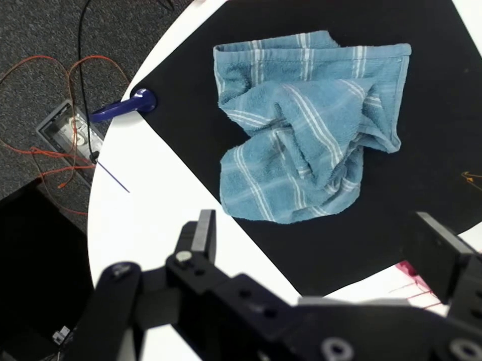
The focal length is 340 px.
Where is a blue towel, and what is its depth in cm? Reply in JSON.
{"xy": [306, 131], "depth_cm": 37.1}
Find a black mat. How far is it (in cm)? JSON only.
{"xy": [447, 116], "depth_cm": 41.7}
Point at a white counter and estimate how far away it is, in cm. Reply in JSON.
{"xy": [161, 200], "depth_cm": 52.2}
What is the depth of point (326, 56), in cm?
40.1
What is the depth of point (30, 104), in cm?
127.5
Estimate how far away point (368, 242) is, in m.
0.505
